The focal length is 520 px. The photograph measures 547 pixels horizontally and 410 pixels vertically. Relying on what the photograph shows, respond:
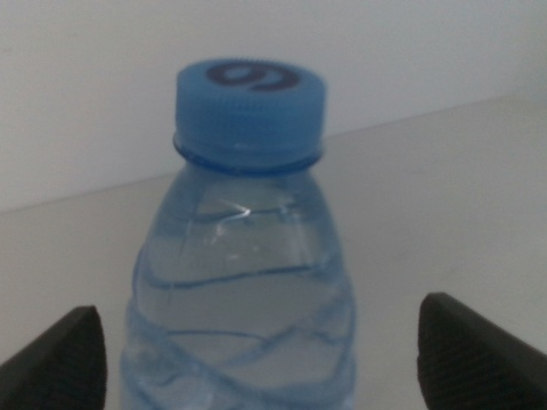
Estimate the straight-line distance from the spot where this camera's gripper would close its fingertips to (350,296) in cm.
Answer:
20.4

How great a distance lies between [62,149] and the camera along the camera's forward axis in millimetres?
349

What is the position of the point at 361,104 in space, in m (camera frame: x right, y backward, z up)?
(0.084, -0.501, 0.097)

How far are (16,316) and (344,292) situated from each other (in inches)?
7.50

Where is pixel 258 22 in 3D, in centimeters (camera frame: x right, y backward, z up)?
(-1.2, -38.7, 13.7)

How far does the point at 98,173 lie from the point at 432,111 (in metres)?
0.366

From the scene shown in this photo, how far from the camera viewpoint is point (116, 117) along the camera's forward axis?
360mm

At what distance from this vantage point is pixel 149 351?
268 millimetres

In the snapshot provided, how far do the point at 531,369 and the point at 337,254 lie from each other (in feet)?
0.890

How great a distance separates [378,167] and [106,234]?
252mm

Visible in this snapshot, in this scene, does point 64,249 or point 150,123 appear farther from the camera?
point 150,123

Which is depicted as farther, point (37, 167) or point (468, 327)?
point (37, 167)

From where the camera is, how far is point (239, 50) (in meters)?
0.393

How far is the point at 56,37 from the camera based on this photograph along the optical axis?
1.011ft

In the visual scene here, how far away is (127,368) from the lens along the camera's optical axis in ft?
0.843

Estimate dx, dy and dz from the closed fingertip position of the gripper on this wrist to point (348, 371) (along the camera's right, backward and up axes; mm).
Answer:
(39, -144, -53)

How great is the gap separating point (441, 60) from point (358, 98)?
10.4cm

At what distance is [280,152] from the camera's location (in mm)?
444

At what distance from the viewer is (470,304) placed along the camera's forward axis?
31.6 cm

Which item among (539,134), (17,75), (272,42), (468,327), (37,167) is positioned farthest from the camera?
(539,134)

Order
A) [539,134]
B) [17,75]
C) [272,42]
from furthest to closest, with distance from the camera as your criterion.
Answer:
[539,134]
[272,42]
[17,75]

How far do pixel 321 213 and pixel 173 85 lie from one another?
0.148 m

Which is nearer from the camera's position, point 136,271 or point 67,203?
point 136,271

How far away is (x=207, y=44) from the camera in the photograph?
1.222ft

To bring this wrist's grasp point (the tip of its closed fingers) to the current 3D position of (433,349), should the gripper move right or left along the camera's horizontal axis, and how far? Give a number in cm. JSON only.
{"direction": "right", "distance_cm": 3.6}

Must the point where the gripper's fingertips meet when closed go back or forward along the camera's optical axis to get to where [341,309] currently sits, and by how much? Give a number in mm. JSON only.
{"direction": "forward", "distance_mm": 186}

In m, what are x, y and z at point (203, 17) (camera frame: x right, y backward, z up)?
(-0.049, -0.356, 0.130)
